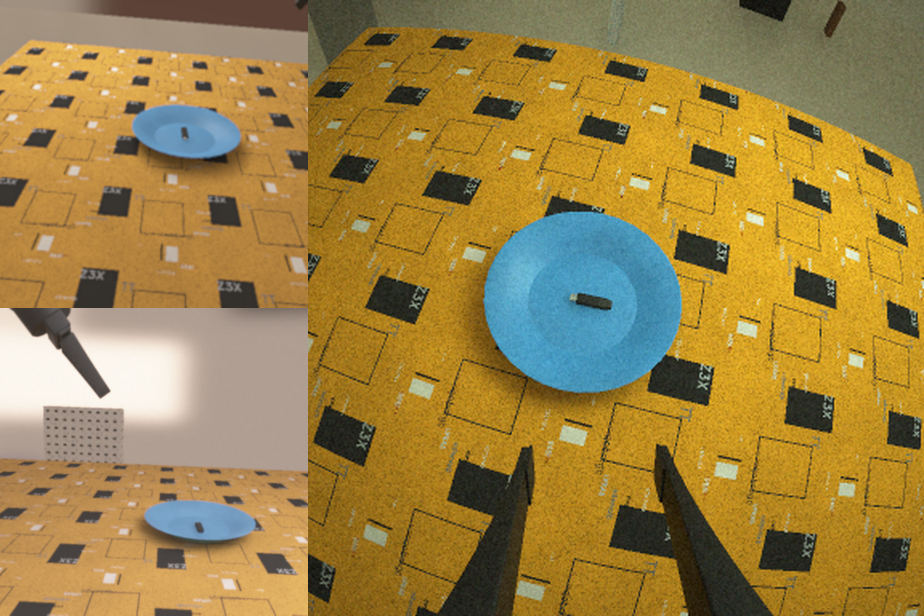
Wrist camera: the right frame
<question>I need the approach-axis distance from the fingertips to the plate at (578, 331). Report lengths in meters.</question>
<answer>0.261</answer>
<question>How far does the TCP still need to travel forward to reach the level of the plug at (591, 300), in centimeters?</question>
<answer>27.5</answer>
